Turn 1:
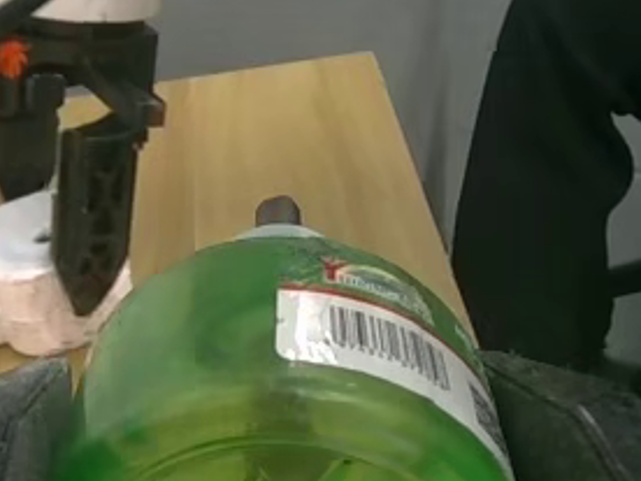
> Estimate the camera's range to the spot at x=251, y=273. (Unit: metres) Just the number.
0.090
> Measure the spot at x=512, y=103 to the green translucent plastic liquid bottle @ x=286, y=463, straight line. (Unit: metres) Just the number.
0.878
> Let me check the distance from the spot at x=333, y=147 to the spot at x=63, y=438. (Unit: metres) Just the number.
0.348
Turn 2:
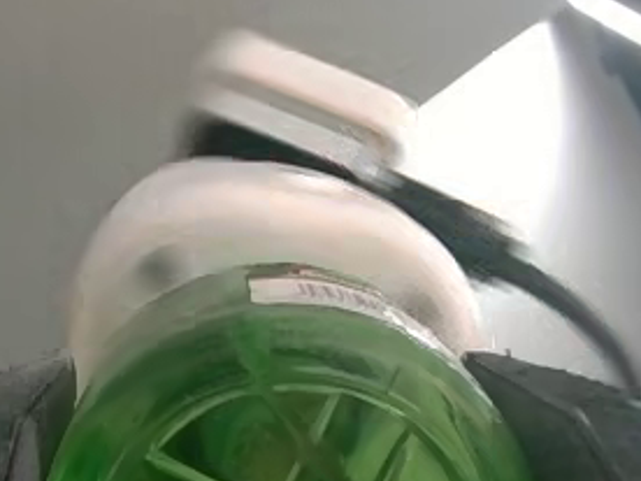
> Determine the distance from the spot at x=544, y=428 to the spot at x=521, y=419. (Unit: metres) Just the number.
0.005
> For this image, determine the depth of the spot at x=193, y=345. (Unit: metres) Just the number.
0.079
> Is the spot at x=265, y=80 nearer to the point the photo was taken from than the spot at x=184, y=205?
No
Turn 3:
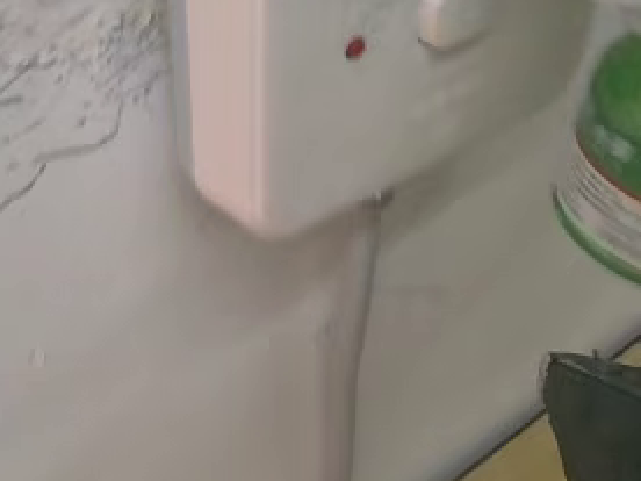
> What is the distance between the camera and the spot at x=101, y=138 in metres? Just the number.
0.162
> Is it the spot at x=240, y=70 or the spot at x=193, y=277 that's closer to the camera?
spot at x=240, y=70
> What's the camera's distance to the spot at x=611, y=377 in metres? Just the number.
0.098
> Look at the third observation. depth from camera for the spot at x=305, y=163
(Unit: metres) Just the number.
0.158
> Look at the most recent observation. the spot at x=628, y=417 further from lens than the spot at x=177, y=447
No
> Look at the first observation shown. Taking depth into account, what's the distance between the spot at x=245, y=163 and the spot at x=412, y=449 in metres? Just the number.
0.350
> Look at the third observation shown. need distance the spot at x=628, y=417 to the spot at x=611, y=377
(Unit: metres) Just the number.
0.008
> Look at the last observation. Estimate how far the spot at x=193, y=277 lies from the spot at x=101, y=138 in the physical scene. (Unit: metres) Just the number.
0.045
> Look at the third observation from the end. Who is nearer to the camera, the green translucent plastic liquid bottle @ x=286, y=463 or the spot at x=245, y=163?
green translucent plastic liquid bottle @ x=286, y=463
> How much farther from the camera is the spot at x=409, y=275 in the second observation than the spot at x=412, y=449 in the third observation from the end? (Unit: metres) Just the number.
0.051
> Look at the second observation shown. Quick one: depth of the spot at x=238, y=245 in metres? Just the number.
0.119
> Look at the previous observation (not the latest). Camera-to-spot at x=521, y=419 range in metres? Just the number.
0.086
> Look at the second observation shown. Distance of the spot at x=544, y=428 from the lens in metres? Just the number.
0.082
